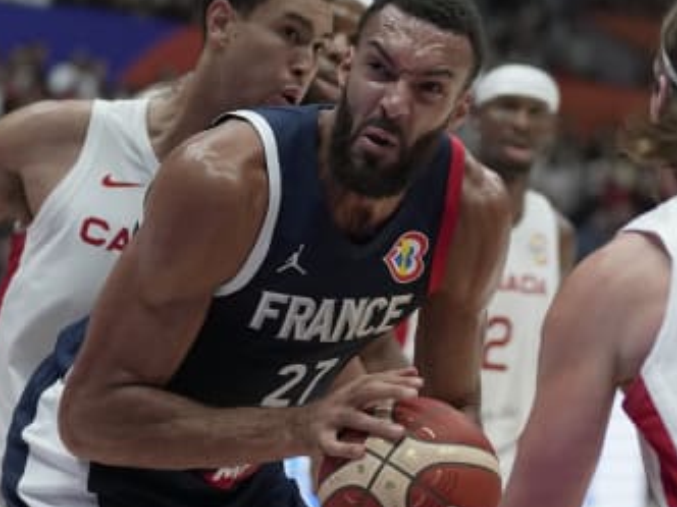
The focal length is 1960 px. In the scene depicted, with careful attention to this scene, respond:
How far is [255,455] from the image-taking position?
11.0ft

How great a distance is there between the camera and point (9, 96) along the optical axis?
1560 centimetres

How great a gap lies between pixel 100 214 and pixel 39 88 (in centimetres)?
1268

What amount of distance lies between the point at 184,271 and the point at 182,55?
1560 centimetres

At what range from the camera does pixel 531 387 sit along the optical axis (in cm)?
663

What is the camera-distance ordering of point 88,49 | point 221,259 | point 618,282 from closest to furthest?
point 618,282 < point 221,259 < point 88,49

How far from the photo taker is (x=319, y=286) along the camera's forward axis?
3473 millimetres

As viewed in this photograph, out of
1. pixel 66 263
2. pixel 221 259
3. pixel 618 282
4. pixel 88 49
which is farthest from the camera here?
pixel 88 49

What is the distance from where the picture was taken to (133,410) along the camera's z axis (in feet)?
11.0

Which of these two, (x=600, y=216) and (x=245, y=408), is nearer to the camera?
(x=245, y=408)

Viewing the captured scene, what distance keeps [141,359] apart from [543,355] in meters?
0.94

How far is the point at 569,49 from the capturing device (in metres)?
23.8

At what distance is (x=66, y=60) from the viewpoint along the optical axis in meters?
17.6

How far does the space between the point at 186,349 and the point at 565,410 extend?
0.97m

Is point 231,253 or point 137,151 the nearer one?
point 231,253

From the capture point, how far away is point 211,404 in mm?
3571

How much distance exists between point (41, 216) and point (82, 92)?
1281 centimetres

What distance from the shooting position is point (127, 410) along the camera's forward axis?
334 centimetres

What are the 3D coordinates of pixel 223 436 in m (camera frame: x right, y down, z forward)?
(-0.20, 0.31, 3.37)

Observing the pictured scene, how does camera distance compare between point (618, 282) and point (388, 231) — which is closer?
point (618, 282)

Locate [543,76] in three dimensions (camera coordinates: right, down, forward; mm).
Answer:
(698, -604, 6685)

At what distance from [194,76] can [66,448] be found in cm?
96

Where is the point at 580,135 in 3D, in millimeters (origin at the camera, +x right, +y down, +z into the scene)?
(2624, -1285, 21294)
